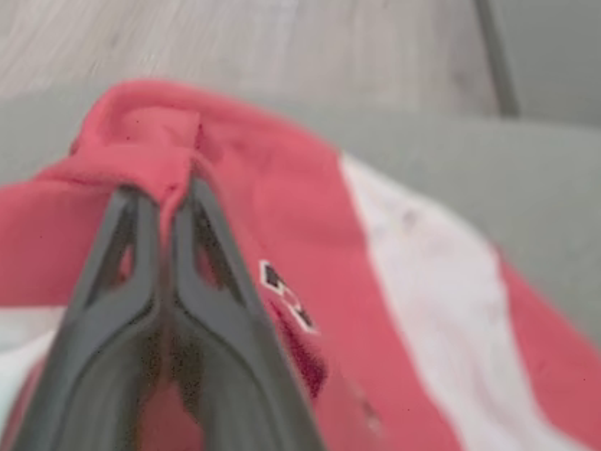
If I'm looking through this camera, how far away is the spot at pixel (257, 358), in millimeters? Approximately 80mm.
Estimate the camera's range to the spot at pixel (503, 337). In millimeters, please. The camera is 232mm from the spot at pixel (503, 337).
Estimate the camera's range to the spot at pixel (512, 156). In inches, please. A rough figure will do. 13in from the camera.
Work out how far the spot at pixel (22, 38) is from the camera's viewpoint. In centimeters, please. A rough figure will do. The spot at pixel (22, 38) sits about 96cm away.
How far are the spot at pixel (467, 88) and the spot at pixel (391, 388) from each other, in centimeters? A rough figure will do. Straight line: 85cm.
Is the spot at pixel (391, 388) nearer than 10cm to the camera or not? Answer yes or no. No
